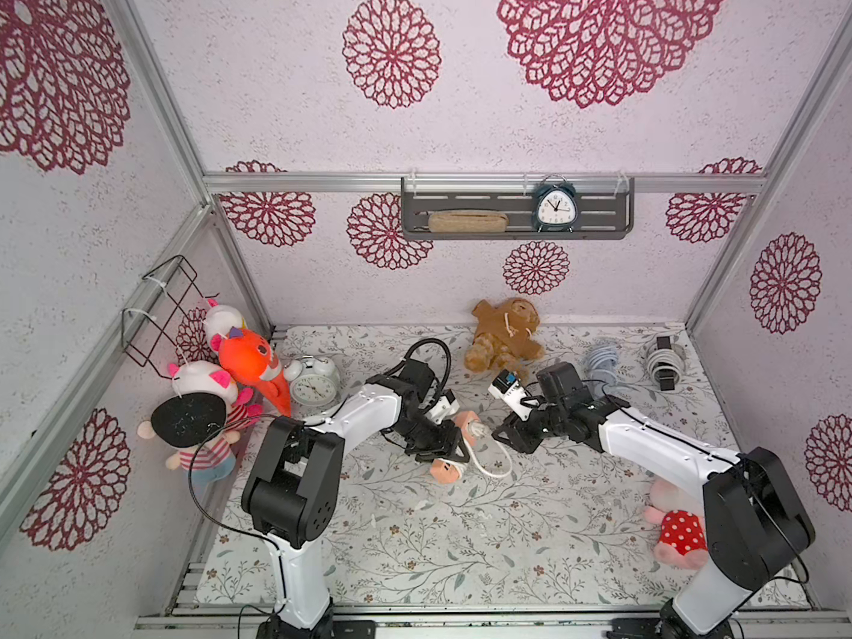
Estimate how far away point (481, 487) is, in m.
0.941
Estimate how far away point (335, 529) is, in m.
0.887
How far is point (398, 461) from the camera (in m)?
0.984
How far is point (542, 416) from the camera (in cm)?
77.7
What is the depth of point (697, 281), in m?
1.182
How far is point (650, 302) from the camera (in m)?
1.236
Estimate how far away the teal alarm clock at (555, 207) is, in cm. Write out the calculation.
Actual size: about 9.6 cm
Opposite edges: (555, 183), (555, 231)
Apparent size = 231 - 183 = 48 px
Focal length: about 450 px
Depth = focal length * actual size / apparent size = 450 * 9.6 / 48 = 90.0 cm
